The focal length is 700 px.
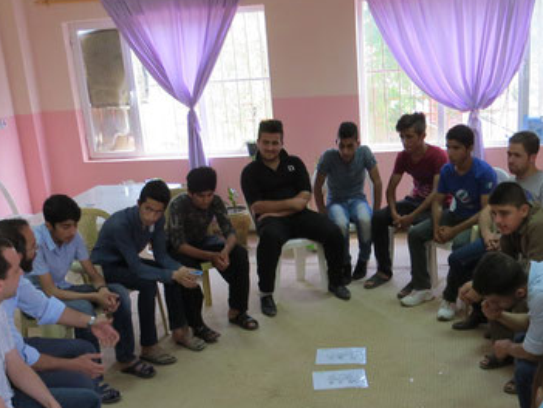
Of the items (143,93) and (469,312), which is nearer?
(469,312)

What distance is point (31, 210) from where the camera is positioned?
276 inches

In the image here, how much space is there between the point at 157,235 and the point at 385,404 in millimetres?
1706

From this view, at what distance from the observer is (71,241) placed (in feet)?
12.7

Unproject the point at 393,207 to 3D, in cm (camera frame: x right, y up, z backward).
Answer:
(87, -3, -499)

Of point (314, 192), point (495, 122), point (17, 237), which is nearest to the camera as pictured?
point (17, 237)

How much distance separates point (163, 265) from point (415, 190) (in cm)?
194

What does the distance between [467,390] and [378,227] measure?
1838 millimetres

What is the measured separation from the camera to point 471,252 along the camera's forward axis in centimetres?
422

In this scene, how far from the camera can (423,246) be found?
15.3 ft

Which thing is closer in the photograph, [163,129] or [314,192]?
[314,192]

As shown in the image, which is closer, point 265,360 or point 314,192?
point 265,360

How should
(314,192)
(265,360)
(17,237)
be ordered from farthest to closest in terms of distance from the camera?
(314,192) > (265,360) > (17,237)

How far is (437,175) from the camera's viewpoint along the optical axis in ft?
16.1

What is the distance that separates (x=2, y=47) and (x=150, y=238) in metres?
3.45

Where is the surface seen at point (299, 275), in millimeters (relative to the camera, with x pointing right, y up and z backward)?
(212, -549, -5288)

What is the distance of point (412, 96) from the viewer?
20.9 ft

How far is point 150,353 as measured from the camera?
157 inches

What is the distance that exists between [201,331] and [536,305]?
2.17 meters

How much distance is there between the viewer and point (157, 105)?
690 cm

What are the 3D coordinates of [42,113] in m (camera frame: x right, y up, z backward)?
(-2.19, 0.85, -6.95)

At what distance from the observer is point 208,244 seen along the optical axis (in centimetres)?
449

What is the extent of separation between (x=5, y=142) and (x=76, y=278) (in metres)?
2.95
